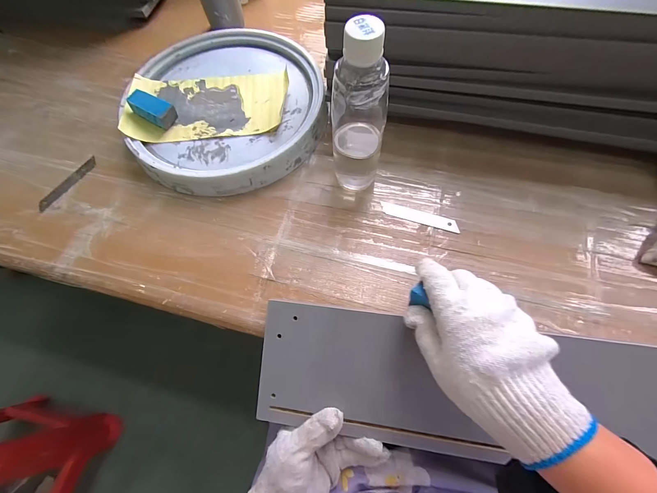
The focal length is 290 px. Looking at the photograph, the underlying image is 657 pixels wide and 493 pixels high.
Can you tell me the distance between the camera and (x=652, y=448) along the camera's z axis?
359mm

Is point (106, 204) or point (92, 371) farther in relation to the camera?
point (92, 371)

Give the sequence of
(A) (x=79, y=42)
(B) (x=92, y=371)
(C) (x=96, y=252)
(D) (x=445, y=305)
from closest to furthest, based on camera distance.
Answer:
(D) (x=445, y=305)
(C) (x=96, y=252)
(A) (x=79, y=42)
(B) (x=92, y=371)

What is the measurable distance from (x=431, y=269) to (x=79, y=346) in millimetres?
1308

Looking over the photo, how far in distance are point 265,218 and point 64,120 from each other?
0.390m

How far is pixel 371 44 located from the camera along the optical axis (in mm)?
230

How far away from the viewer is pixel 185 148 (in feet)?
1.324

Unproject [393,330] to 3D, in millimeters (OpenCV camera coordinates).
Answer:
(71, 91, 316)

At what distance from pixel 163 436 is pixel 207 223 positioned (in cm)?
103.2

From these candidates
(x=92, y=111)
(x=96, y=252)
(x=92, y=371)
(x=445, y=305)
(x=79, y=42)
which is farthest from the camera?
(x=92, y=371)

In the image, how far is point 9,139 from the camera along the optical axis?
1.458ft

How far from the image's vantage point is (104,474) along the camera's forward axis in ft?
2.991

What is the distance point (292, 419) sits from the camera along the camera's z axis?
31.8 centimetres

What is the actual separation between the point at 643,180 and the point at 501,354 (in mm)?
392

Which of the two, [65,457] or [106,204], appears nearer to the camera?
[106,204]

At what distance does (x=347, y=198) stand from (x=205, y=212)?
7.48 inches

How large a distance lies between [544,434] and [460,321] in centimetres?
7.7

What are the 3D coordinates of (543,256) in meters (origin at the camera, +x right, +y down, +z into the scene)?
(0.259, 0.012, 0.351)

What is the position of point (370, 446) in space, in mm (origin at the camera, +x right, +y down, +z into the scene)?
(42, 197, 287)

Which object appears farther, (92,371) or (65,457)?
(92,371)

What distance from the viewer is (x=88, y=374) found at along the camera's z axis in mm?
1070

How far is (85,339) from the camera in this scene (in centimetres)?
105.1

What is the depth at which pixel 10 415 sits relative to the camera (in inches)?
36.76
